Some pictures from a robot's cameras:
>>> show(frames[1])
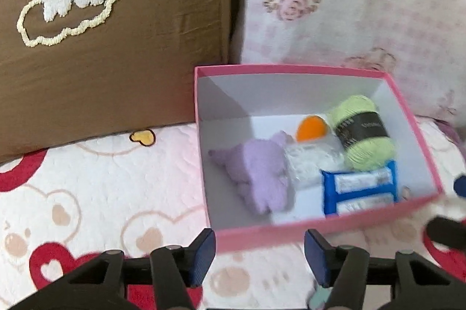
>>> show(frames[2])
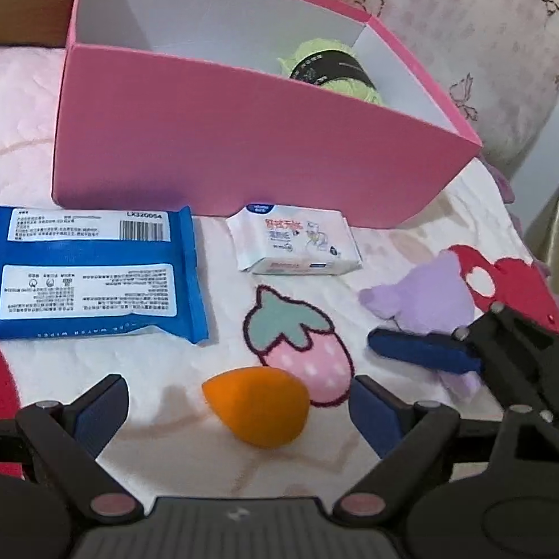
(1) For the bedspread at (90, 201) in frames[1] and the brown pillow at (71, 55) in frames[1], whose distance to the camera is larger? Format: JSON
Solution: {"estimate": "bedspread"}
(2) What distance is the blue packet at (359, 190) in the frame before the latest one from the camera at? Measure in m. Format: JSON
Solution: {"estimate_m": 0.348}
